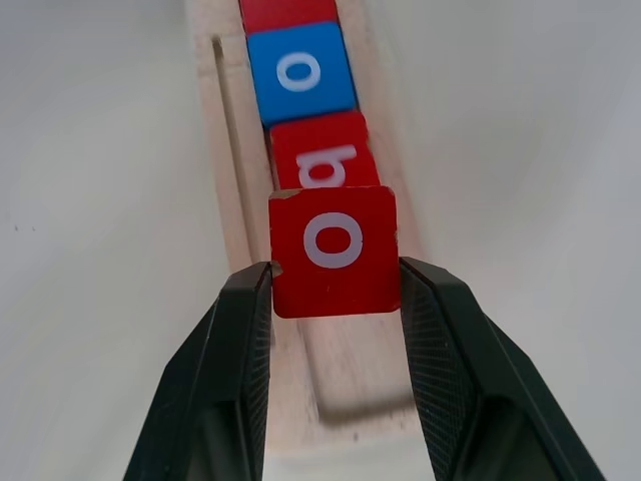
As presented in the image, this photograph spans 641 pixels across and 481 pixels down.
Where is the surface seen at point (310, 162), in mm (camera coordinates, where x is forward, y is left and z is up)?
(133, 1, 26)

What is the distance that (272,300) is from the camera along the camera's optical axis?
0.10m

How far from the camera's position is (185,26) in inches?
6.04

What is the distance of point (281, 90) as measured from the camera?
13.7cm

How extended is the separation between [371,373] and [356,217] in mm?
56

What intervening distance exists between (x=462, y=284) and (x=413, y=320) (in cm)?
1.6

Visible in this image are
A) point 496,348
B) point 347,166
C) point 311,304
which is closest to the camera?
point 496,348

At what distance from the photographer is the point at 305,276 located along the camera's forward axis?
97 millimetres

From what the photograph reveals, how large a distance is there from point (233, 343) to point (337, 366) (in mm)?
68

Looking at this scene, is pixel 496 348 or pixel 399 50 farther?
pixel 399 50

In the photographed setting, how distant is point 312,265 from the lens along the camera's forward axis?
3.83 inches

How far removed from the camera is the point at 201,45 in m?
0.15

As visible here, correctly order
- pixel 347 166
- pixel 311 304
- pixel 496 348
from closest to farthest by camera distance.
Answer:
pixel 496 348 < pixel 311 304 < pixel 347 166

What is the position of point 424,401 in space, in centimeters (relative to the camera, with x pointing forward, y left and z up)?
(7.9, -2.2, -3.2)

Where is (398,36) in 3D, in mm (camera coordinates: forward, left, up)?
(144, -31, 75)

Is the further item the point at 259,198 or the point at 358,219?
the point at 259,198

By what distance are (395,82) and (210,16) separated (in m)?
0.07

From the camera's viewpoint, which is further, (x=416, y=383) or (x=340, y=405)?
(x=340, y=405)

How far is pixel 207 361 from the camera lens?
0.208 feet

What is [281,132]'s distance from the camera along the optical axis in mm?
135

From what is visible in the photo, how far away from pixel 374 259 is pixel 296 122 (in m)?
0.06

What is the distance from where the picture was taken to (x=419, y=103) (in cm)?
14.1
